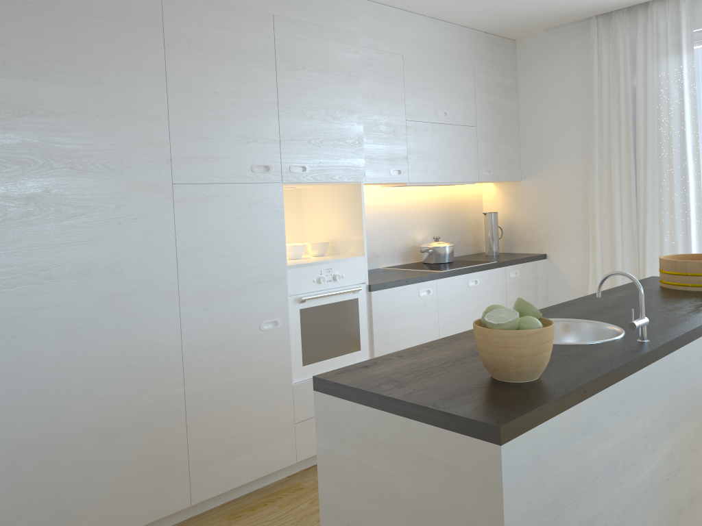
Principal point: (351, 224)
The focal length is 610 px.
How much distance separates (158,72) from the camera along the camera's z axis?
2.65 meters

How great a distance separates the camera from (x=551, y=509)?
1.37 metres

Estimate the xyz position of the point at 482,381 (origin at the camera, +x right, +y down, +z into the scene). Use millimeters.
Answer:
(334, 400, 1544)

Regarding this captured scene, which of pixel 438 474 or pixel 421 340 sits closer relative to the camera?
pixel 438 474

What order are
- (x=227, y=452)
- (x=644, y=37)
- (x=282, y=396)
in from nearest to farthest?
(x=227, y=452)
(x=282, y=396)
(x=644, y=37)

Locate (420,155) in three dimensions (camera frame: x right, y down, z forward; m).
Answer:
(0.48, -0.48, 4.14)

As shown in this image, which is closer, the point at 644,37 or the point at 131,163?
the point at 131,163

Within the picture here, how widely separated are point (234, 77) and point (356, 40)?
0.88 meters

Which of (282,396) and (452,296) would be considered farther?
(452,296)

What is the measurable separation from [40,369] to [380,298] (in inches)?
73.2

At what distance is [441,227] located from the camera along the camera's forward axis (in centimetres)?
491

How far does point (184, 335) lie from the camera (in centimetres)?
271

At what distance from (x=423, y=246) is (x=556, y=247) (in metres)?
1.13

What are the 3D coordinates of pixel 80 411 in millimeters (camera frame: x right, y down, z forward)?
(-1073, 741, 2408)

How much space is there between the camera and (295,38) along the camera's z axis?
10.4ft

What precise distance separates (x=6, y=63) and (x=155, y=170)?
679 millimetres

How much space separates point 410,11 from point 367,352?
2.27 meters

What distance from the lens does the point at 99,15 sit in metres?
2.48

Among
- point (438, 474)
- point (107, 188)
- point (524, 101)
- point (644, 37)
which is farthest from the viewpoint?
point (524, 101)

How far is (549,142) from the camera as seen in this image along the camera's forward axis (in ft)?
15.8

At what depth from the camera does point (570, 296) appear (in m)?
4.76

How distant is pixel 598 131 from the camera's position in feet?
14.6

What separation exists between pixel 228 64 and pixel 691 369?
7.50 feet
